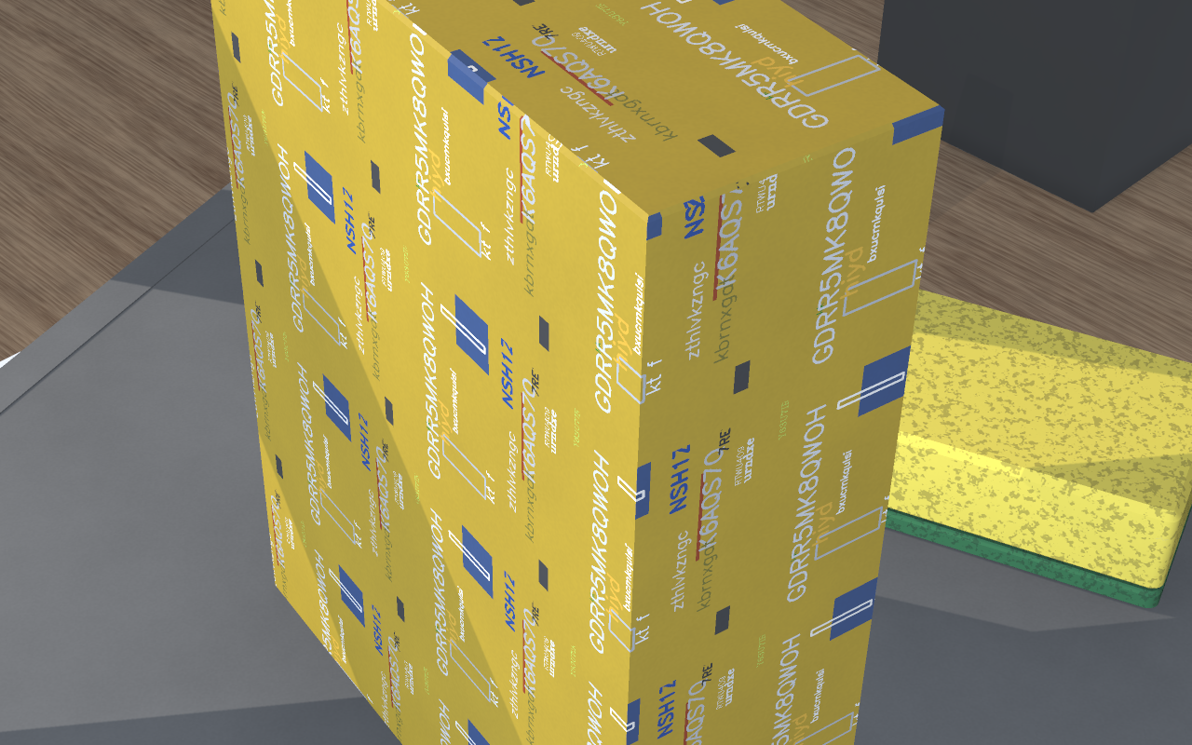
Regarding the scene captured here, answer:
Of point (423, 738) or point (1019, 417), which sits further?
point (1019, 417)

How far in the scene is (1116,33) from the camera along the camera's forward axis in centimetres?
268.9

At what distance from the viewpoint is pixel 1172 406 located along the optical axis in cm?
53.5

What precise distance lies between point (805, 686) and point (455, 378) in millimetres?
91

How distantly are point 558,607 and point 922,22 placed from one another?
263.0 cm

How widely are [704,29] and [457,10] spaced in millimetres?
42

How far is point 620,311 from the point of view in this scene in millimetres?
321

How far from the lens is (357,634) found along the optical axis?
1.585ft

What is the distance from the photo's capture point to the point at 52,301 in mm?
2658

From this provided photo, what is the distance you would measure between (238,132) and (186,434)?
156 mm

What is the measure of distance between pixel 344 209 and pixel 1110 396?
231mm

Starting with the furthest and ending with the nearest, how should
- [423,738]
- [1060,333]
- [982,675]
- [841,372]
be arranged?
[1060,333]
[982,675]
[423,738]
[841,372]

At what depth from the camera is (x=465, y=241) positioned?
14.15 inches

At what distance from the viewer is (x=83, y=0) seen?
3.27 m

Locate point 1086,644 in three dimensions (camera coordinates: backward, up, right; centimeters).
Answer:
(-51.3, -6.7, 12.1)

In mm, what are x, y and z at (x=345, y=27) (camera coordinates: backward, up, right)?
(-370, 61, -45)

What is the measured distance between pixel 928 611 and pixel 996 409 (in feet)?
0.18

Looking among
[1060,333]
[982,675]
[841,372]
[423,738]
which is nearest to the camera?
[841,372]

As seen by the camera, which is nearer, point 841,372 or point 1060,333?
point 841,372

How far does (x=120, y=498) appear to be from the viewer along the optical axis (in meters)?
0.55

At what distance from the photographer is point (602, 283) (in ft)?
1.06

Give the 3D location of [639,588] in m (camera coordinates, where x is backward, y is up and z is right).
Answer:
(-0.353, -0.037, 0.007)

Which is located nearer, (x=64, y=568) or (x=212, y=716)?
(x=212, y=716)
